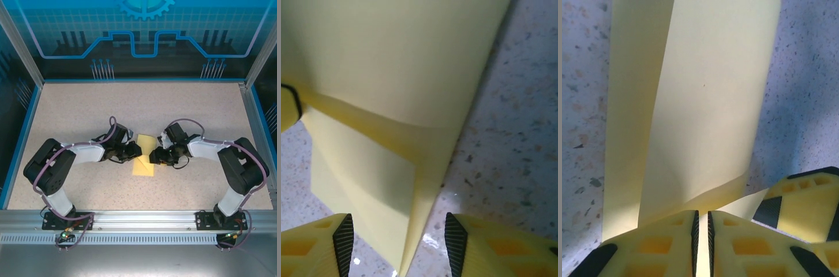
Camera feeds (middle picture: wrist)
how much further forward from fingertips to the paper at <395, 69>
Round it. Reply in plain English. Along where the gripper points, the separation between its tips and the paper at <395, 69> is 3 cm.
